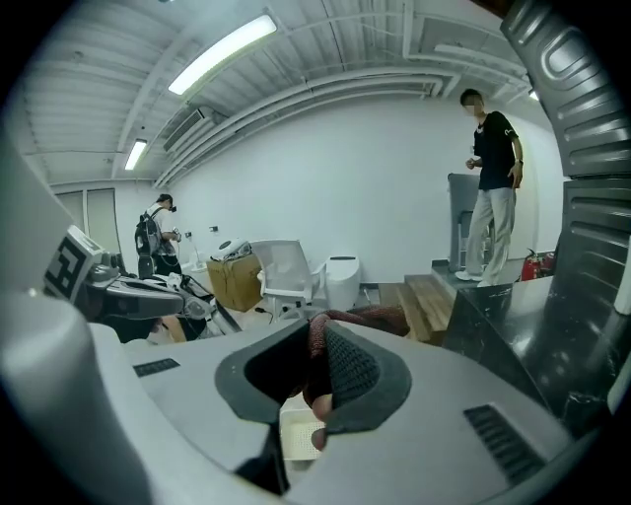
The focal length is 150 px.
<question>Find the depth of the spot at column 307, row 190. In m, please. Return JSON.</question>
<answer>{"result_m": 1.93}</answer>
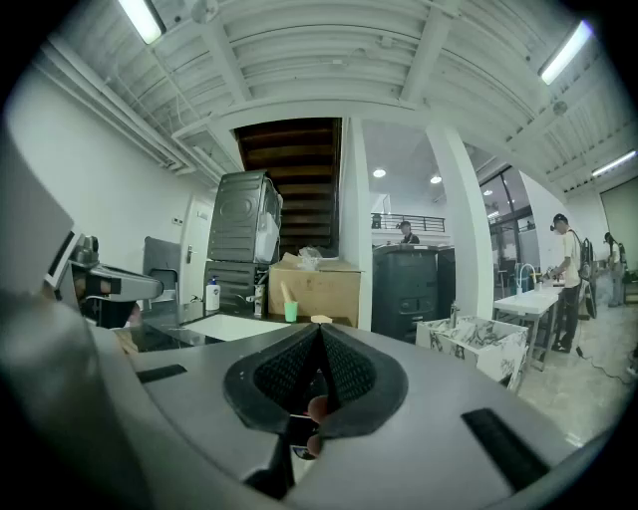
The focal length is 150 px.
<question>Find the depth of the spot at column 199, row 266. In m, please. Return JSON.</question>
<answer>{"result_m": 2.57}</answer>
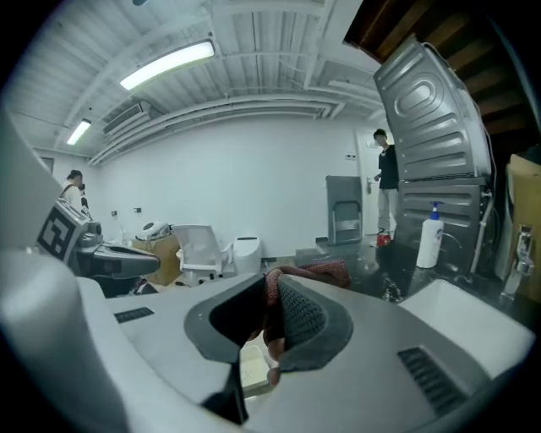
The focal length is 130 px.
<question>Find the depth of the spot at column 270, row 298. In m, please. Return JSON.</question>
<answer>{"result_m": 0.09}</answer>
